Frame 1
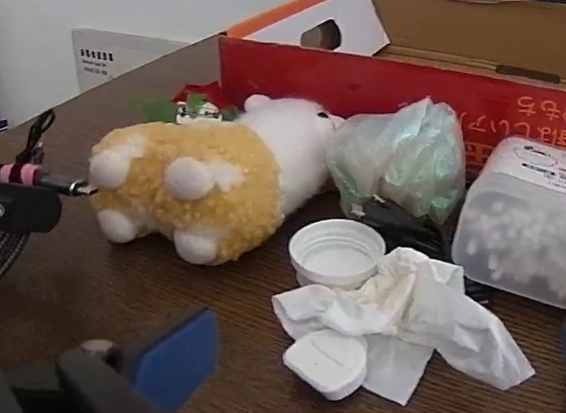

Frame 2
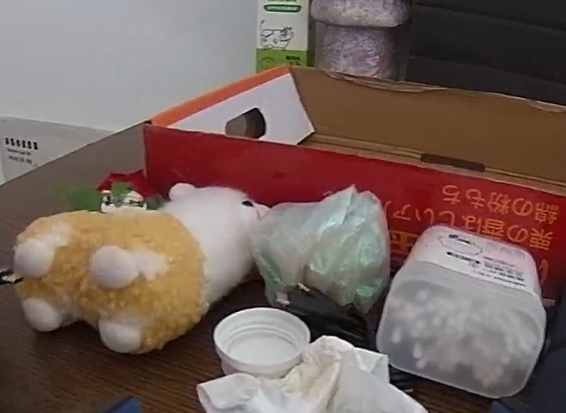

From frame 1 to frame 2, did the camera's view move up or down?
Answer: up
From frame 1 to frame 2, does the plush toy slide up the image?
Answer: no
